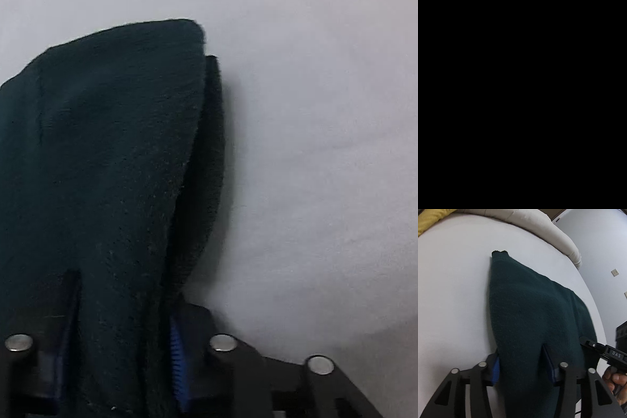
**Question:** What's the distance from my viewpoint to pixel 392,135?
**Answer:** 10.3 cm.

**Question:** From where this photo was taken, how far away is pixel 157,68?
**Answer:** 11.9 cm.

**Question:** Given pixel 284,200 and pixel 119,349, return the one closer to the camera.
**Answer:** Pixel 119,349.

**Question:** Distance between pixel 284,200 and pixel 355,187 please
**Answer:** 2.6 cm.

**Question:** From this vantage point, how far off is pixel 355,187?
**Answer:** 10.4 cm.

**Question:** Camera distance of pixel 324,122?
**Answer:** 11.4 cm.

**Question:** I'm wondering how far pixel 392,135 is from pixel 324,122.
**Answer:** 2.7 cm.

